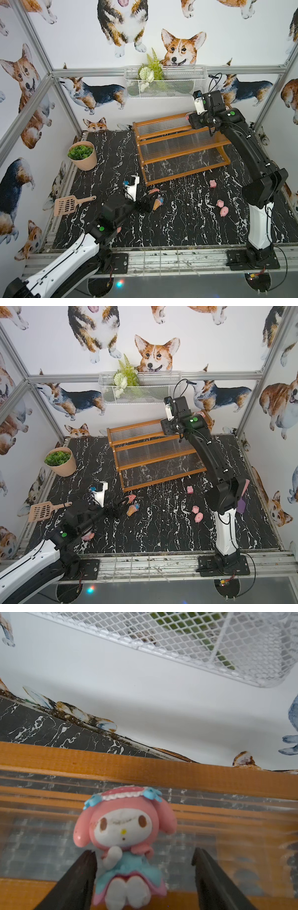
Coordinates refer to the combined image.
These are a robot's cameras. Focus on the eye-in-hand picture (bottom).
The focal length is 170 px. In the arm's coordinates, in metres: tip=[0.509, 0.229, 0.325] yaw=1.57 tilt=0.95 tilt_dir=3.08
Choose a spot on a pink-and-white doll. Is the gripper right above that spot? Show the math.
Pink-and-white doll: at (124, 833)
Going straight down, the gripper lands at: (146, 858)
Gap right in the picture: about -0.013 m
Gap up in the picture: about 0.010 m
Picture right, in the arm's axes = (cos(yaw), sin(yaw)) = (cos(1.57), sin(1.57)) = (0.001, 1.000)
Picture up, in the arm's axes = (-sin(yaw), cos(yaw)) = (-1.000, 0.001)
Move = gap right * picture right + gap up * picture up = -0.013 * (0.001, 1.000) + 0.010 * (-1.000, 0.001) = (-0.010, -0.013) m
Target = tip + move = (0.509, 0.229) + (-0.010, -0.013) = (0.499, 0.216) m
Length of the move = sqrt((-0.010)^2 + (-0.013)^2) = 0.016 m
Lined up (within 0.02 m)? 0.016 < 0.02, so yes
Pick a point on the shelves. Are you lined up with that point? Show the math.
Shelves: at (146, 769)
Going straight down, the gripper lands at: (146, 858)
Gap right in the picture: about 0.001 m
Gap up in the picture: about 0.059 m
Picture right, in the arm's axes = (cos(yaw), sin(yaw)) = (cos(1.57), sin(1.57)) = (0.001, 1.000)
Picture up, in the arm's axes = (-sin(yaw), cos(yaw)) = (-1.000, 0.001)
Move = gap right * picture right + gap up * picture up = 0.001 * (0.001, 1.000) + 0.059 * (-1.000, 0.001) = (-0.059, 0.001) m
Target = tip + move = (0.509, 0.229) + (-0.059, 0.001) = (0.450, 0.230) m
Length of the move = sqrt((-0.059)^2 + 0.001^2) = 0.059 m
Lined up (within 0.02 m)? 0.059 >= 0.02, so no
